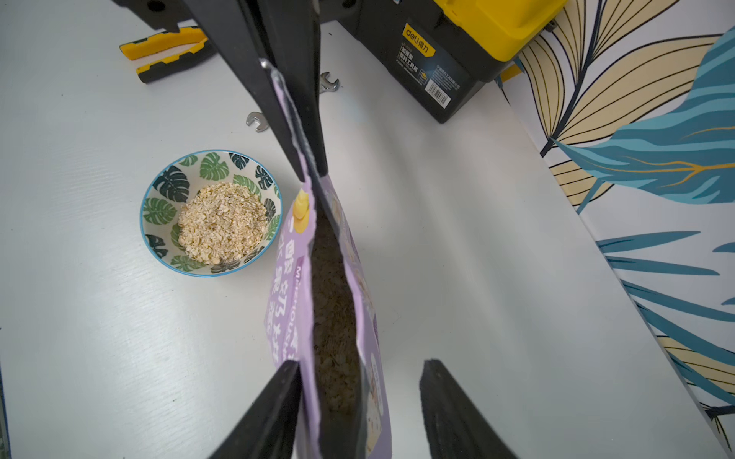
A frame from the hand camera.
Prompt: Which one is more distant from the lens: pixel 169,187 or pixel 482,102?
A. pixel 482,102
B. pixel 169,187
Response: A.

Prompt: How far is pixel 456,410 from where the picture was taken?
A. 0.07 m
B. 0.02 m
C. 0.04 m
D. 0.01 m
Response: A.

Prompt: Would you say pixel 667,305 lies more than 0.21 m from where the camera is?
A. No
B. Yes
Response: B.

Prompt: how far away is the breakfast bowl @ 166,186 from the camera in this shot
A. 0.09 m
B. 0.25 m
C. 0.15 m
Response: B.

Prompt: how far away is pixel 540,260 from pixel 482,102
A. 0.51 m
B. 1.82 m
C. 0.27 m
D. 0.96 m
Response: C.

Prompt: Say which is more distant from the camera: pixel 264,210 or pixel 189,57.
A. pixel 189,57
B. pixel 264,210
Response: A.

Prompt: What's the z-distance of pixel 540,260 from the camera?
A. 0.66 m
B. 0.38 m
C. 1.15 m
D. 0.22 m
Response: B.

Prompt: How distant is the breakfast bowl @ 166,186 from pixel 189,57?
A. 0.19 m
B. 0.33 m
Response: A.

